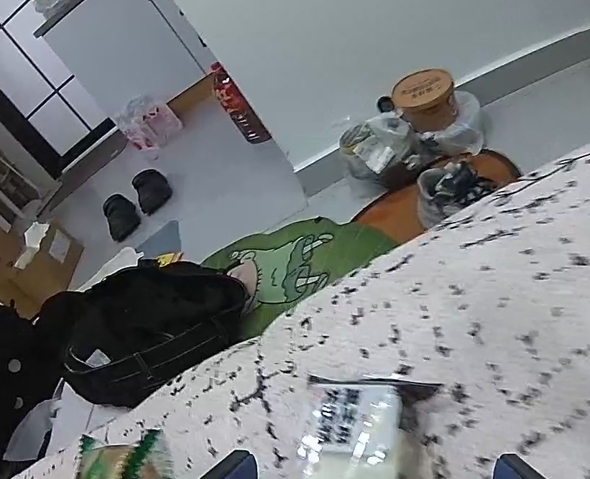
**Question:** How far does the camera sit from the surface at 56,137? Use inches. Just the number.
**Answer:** 116.4

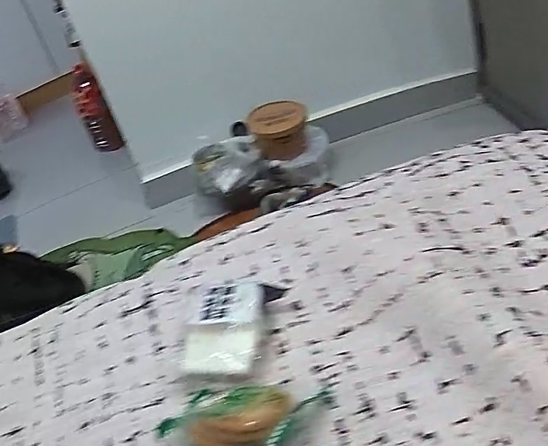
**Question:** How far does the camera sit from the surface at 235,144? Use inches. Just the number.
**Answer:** 51.5

